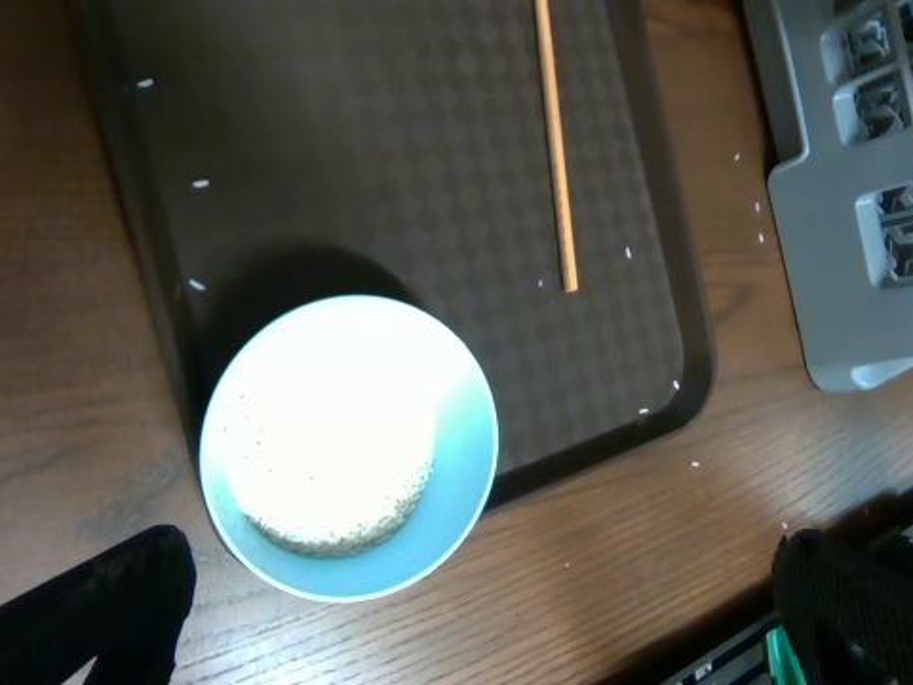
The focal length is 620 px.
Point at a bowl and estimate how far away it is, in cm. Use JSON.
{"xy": [356, 364], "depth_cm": 27.5}
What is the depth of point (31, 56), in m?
0.24
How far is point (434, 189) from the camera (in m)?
0.32
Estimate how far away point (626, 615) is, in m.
0.36
